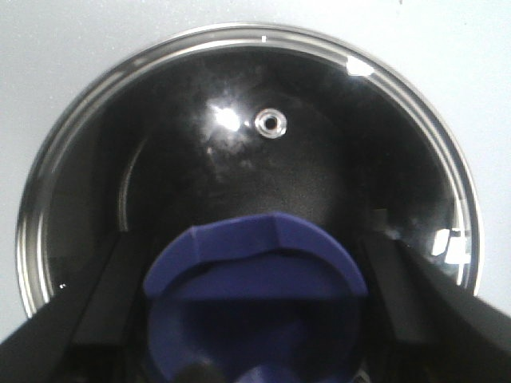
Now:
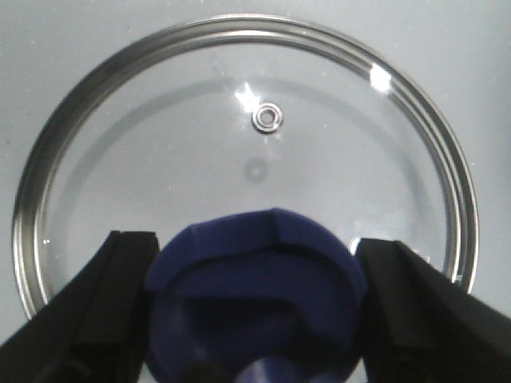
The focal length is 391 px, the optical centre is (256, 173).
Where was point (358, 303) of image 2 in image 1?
on the gripper
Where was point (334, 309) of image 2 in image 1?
moved
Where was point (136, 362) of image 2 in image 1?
on the gripper
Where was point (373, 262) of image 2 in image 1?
on the gripper
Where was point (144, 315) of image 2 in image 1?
on the gripper
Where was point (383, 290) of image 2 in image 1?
on the gripper
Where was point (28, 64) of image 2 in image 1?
out of view
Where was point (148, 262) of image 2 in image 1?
on the gripper
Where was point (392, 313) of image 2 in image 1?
on the gripper
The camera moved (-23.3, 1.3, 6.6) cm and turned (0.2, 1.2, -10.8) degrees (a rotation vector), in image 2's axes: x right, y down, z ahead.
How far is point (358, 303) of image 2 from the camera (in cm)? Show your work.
Match in image 1: it moves with the camera, so can't triangulate
Estimated depth: about 9.0 cm
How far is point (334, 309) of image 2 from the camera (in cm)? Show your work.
Match in image 1: it moved, so can't triangulate
Estimated depth: about 9.0 cm
